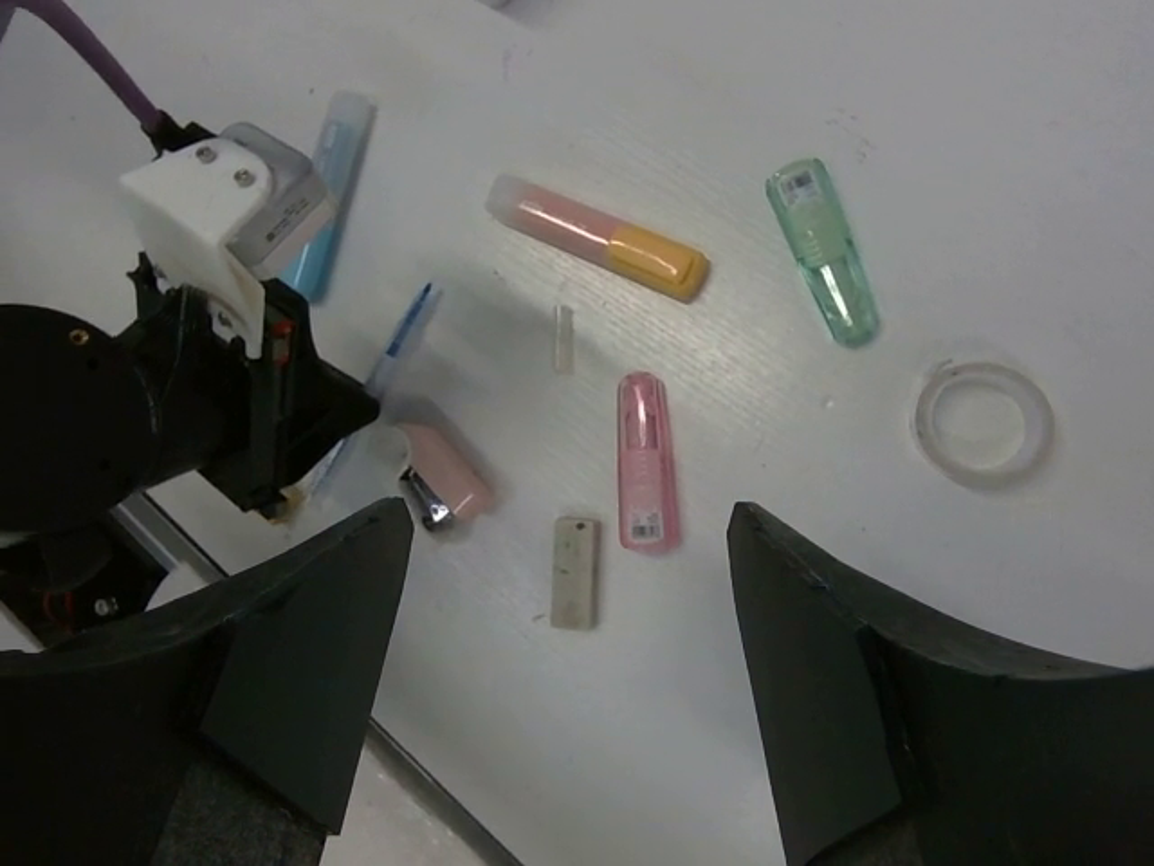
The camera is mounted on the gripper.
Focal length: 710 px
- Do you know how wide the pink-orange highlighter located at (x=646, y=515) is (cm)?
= 2.6
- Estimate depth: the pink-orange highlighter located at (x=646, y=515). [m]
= 0.331
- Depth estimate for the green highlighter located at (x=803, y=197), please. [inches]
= 12.3
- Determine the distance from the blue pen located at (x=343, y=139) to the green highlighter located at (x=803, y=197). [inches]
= 9.9
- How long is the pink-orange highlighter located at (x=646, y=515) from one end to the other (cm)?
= 8.4
